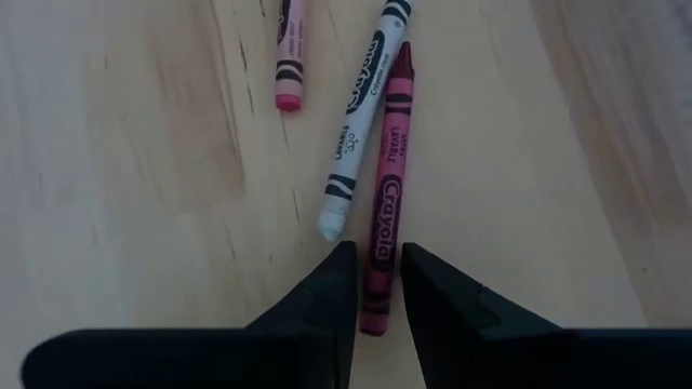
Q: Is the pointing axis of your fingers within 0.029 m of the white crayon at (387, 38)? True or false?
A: False.
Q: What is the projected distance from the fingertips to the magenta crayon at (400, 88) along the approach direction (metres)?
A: 0.020
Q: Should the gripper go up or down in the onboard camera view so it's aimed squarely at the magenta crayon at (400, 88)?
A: up
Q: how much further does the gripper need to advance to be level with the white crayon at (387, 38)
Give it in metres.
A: 0.027
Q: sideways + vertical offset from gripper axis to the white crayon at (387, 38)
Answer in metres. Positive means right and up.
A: 0.002, 0.064
